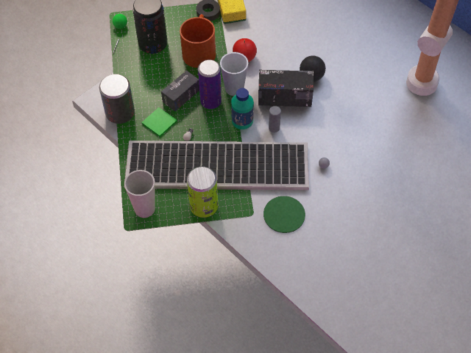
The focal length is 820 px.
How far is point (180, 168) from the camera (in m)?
1.953
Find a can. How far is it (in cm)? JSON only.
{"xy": [202, 191], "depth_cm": 179.8}
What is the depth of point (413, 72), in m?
2.080
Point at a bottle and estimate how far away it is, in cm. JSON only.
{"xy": [242, 109], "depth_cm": 196.7}
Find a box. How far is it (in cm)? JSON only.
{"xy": [180, 90], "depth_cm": 204.3}
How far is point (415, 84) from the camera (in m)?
2.061
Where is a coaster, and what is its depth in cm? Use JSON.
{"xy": [284, 214], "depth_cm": 189.7}
